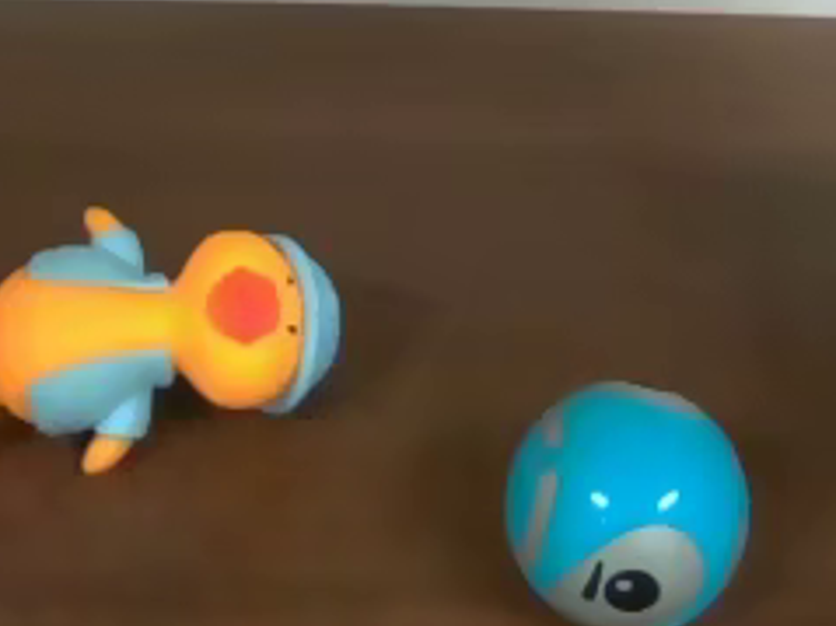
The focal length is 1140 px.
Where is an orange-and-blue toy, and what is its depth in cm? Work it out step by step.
Pixel: (92, 326)
Endpoints: (125, 229), (125, 456)
Apparent size = 456 − 229 = 227 px
True size ≈ 6.6 cm
Distance = focal length × true size ÷ apparent size = 1140 × 6.6 ÷ 227 = 33.1 cm
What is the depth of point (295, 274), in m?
0.327
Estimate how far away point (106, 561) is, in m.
0.298
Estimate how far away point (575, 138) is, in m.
0.503
